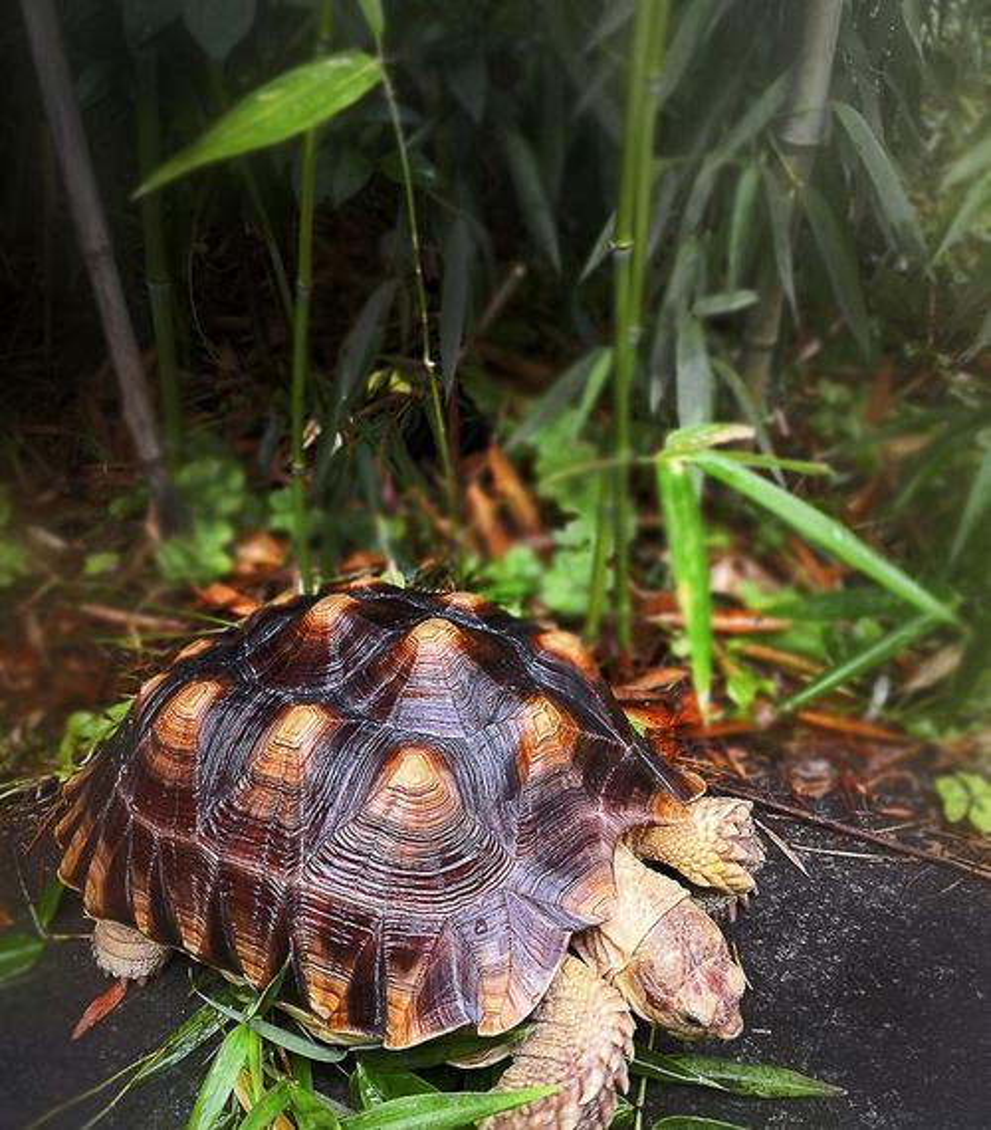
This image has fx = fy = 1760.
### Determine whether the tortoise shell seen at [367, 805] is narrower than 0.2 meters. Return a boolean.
False

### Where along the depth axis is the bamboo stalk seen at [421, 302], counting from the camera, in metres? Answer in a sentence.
From the lens, the bamboo stalk seen at [421, 302] is about 1.008 meters away.

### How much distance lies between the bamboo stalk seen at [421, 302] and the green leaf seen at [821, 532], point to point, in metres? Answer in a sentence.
A straight line from the bamboo stalk seen at [421, 302] to the green leaf seen at [821, 532] would be 0.268 meters long.

